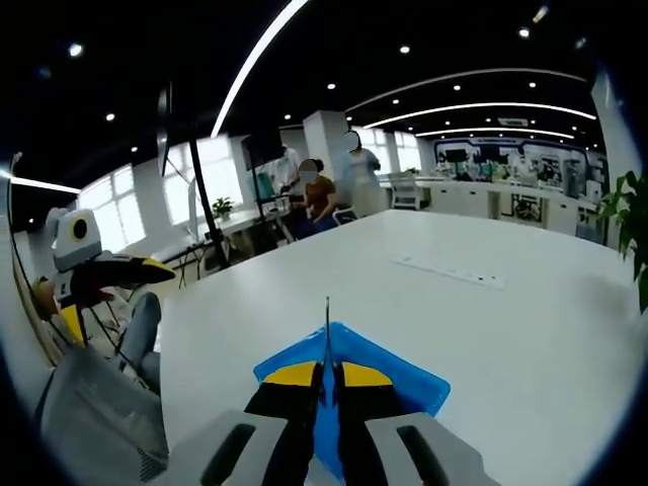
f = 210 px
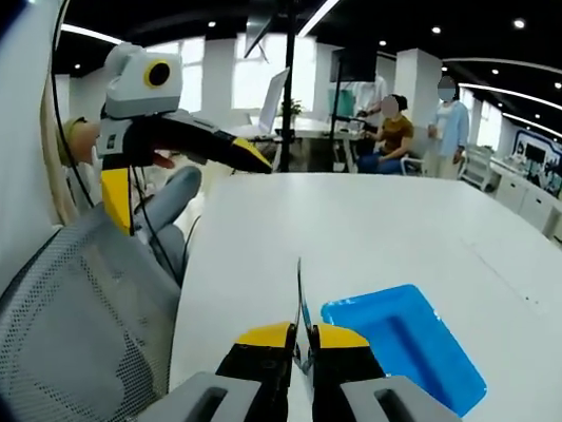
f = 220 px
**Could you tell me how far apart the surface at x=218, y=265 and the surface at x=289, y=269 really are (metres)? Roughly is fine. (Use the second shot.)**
0.1

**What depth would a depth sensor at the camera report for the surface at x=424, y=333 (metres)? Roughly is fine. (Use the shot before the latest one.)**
0.3

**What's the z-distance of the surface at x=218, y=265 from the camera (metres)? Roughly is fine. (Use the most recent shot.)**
0.3

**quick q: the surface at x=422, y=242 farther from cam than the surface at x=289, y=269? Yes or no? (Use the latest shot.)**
yes

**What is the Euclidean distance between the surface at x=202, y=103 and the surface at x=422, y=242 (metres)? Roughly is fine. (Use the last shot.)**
4.3

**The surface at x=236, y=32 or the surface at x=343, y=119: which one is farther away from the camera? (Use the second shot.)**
surface at x=236, y=32

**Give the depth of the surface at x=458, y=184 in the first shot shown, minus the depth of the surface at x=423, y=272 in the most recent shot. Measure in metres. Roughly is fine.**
1.8

